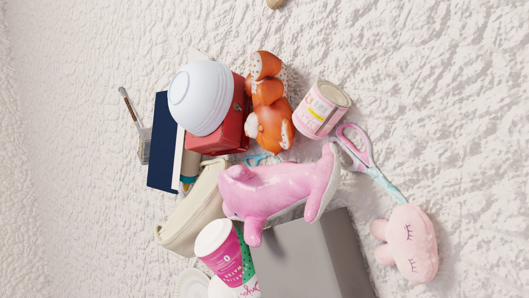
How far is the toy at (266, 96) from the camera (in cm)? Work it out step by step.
Edges: (268, 51), (268, 151)
Physical span ~ 17.8 cm
Apparent span = 151 - 51 = 100 px
Focal length ~ 380 px
Depth = focal length * physical span / apparent span = 380 * 17.8 / 100 = 67.6 cm
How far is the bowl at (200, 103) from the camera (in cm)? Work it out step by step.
Edges: (201, 59), (201, 136)
Physical span ~ 14.6 cm
Apparent span = 136 - 59 = 77 px
Depth = focal length * physical span / apparent span = 380 * 14.6 / 77 = 72.1 cm
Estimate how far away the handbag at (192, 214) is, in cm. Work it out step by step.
Edges: (230, 162), (168, 250)
Physical span ~ 23.1 cm
Apparent span = sqrt((230 - 168)**2 + (250 - 162)**2) = 108 px
Depth = focal length * physical span / apparent span = 380 * 23.1 / 108 = 81.3 cm
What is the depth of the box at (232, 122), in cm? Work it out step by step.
Edges: (243, 76), (188, 149)
Physical span ~ 18.9 cm
Apparent span = sqrt((243 - 188)**2 + (149 - 76)**2) = 91 px
Depth = focal length * physical span / apparent span = 380 * 18.9 / 91 = 78.9 cm
